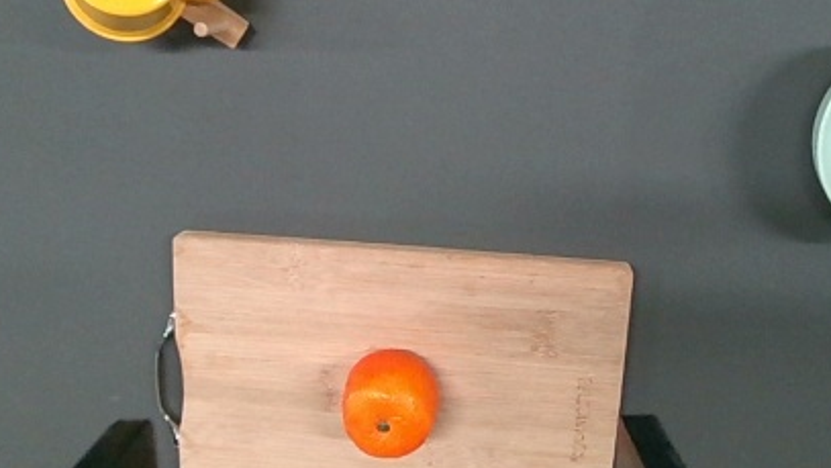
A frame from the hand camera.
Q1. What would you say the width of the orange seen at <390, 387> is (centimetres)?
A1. 6.5 cm

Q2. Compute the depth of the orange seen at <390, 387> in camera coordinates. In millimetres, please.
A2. 533 mm

